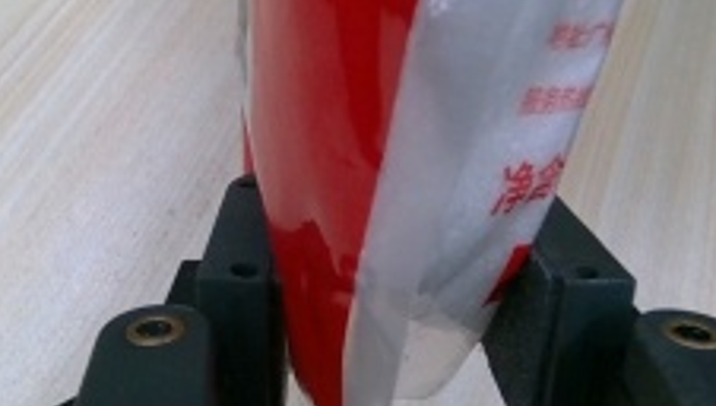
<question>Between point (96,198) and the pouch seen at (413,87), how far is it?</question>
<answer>about 14.0cm</answer>
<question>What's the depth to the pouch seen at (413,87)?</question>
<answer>about 6.9cm</answer>
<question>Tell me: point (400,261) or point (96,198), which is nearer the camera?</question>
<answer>point (400,261)</answer>
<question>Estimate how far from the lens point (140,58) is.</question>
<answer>about 21.3cm</answer>
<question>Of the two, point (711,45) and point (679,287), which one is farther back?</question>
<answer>point (711,45)</answer>
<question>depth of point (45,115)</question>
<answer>about 19.8cm</answer>
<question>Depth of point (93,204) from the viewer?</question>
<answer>about 18.5cm</answer>
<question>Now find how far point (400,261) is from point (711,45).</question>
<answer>about 21.8cm</answer>
